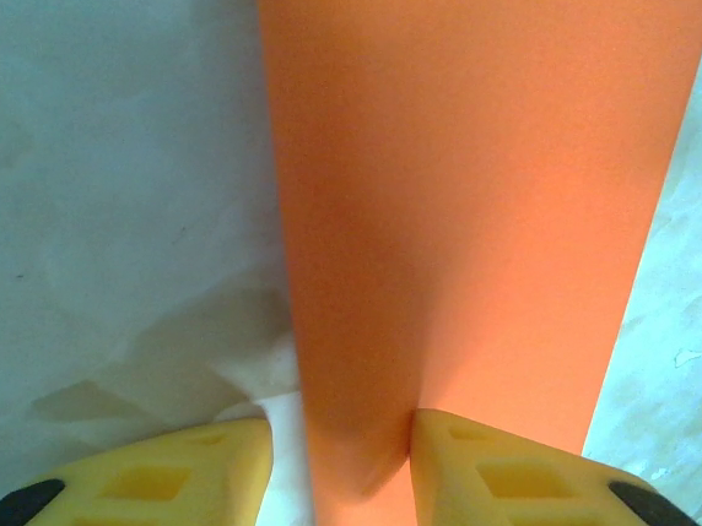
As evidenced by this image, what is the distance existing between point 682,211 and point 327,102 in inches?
4.03

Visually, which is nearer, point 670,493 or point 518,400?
point 518,400

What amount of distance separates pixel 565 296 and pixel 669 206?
0.034 meters

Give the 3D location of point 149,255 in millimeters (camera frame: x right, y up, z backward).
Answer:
(-28, 1, -65)

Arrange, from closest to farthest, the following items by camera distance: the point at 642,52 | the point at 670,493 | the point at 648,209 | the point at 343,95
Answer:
the point at 343,95, the point at 642,52, the point at 648,209, the point at 670,493

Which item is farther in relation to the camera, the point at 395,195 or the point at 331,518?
the point at 331,518

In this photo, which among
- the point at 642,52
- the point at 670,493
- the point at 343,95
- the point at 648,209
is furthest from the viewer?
the point at 670,493

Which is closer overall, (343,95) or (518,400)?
(343,95)

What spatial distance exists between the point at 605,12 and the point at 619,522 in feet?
0.251

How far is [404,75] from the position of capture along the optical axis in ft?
0.225

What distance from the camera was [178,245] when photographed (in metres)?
0.066

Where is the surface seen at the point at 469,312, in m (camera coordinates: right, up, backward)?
(0.024, -0.010, -0.098)

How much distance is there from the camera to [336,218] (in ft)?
0.243

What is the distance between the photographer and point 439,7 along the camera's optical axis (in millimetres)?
66

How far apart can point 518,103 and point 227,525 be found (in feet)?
0.265

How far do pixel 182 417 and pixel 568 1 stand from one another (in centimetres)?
9.2

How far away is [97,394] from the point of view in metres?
0.070

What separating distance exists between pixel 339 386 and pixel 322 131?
0.155 ft

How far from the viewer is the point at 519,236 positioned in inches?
3.76

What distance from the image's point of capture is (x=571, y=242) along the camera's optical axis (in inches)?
4.13

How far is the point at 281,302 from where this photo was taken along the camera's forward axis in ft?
0.257

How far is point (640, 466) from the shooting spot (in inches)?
7.55

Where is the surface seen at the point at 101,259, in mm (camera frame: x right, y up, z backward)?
(-33, 0, -62)
